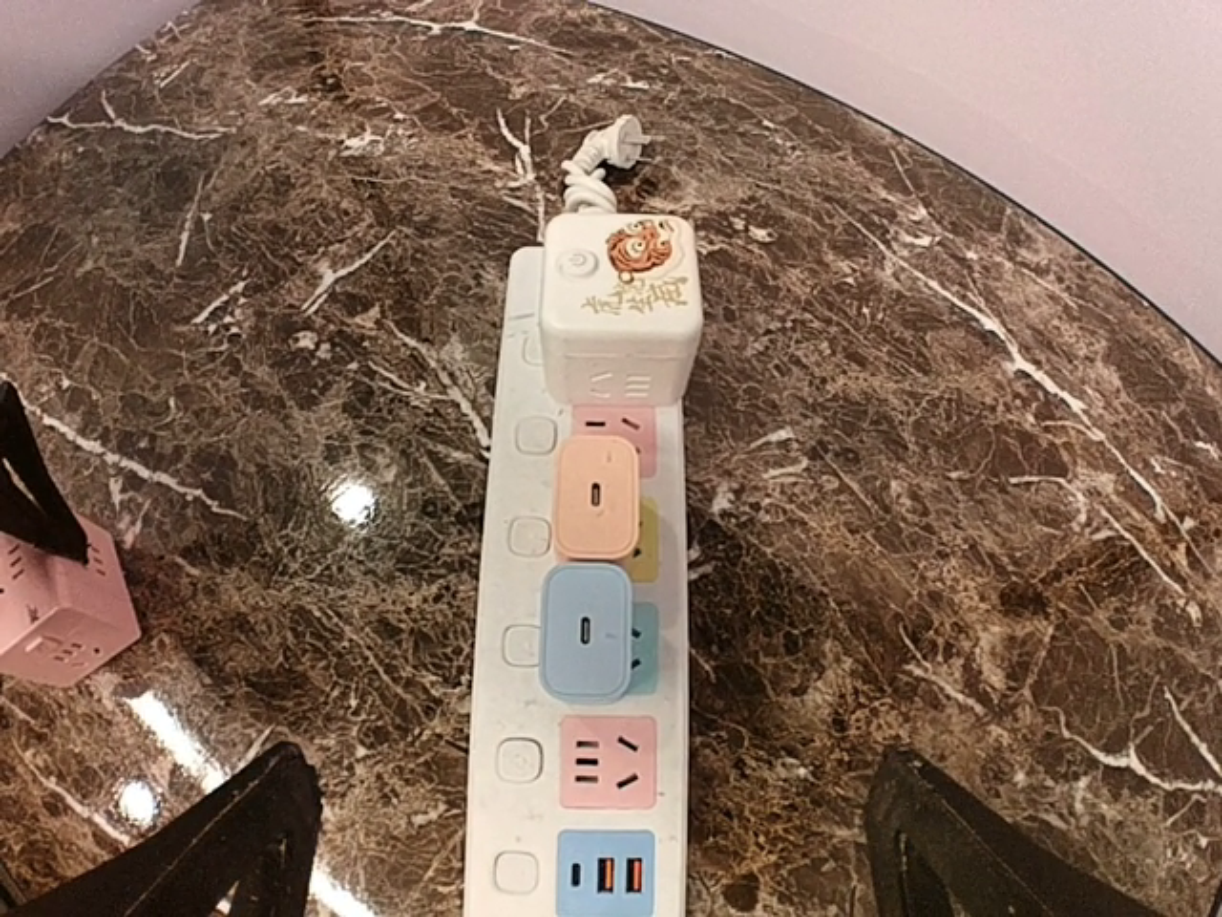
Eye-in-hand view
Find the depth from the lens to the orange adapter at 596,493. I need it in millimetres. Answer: 209 millimetres
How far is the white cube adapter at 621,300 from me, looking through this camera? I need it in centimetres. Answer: 22.0 centimetres
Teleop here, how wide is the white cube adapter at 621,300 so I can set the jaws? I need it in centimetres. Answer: 5.5 centimetres
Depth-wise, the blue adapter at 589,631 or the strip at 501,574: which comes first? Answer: the blue adapter
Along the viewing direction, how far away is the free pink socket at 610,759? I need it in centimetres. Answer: 21.4 centimetres
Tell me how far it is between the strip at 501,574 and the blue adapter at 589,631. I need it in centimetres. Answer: 6.0 centimetres
